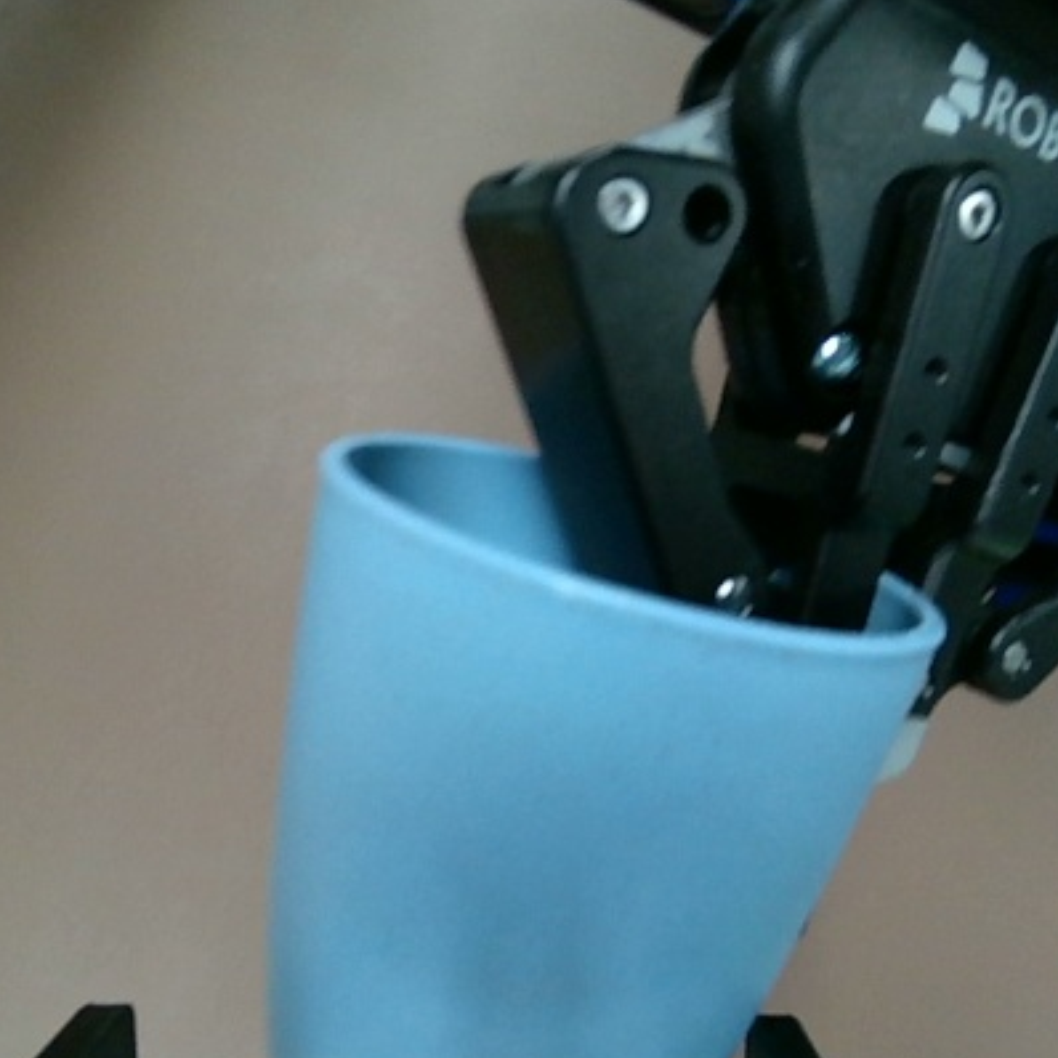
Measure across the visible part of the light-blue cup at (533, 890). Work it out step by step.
True size ~ 7.4 cm
Edge pixels: (280, 803), (778, 974)
Apparent size = sqrt((778 - 280)**2 + (974 - 803)**2) = 527 px
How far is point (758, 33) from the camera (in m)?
0.133
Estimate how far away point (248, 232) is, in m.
0.605
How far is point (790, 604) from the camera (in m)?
0.146
